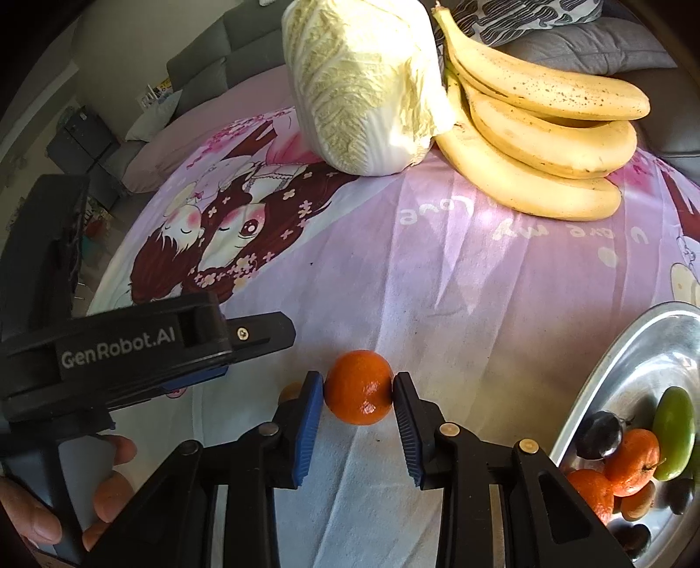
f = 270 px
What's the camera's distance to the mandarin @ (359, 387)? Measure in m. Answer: 0.115 m
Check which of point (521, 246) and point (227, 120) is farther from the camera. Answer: Point (227, 120)
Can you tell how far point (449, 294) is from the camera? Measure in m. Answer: 0.150 m
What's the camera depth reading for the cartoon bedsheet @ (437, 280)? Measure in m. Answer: 0.155 m
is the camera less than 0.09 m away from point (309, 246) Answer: Nope
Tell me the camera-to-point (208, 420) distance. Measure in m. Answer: 0.162 m
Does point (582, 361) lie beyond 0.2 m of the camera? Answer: Nope
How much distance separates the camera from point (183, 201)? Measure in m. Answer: 0.297 m
